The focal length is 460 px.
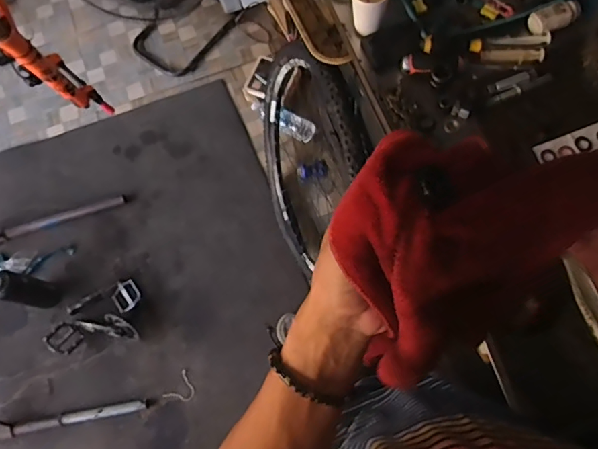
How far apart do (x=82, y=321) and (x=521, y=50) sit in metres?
1.536

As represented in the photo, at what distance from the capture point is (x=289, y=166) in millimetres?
1693

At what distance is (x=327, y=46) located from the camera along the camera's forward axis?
37.62 inches

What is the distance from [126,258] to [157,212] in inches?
7.78

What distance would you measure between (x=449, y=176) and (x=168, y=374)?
1493 mm

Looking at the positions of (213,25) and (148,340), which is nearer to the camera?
(148,340)

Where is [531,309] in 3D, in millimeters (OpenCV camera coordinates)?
(340, 124, 641)

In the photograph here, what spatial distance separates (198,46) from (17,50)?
100.2 centimetres

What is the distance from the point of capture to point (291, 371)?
35.0cm

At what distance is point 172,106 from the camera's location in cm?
184.0

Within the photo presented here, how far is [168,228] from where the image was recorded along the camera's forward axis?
169.0 centimetres

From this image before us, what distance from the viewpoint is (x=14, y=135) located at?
1.932m

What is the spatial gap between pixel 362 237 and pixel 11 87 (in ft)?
7.213

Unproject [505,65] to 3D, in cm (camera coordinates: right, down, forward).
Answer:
(36.7, -28.2, 78.4)

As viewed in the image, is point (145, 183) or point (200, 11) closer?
point (145, 183)

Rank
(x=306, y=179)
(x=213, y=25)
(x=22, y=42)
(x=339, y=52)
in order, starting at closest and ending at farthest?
(x=339, y=52) → (x=22, y=42) → (x=306, y=179) → (x=213, y=25)

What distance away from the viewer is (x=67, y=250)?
173.2 centimetres

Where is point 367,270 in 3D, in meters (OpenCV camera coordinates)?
(0.044, 0.029, 0.290)

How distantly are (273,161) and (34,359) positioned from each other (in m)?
1.039

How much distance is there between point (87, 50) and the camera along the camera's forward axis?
2.036 m

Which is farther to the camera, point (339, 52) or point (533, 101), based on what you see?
point (339, 52)

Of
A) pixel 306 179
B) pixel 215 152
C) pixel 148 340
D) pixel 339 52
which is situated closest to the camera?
pixel 339 52

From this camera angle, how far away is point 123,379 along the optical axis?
159.0 centimetres
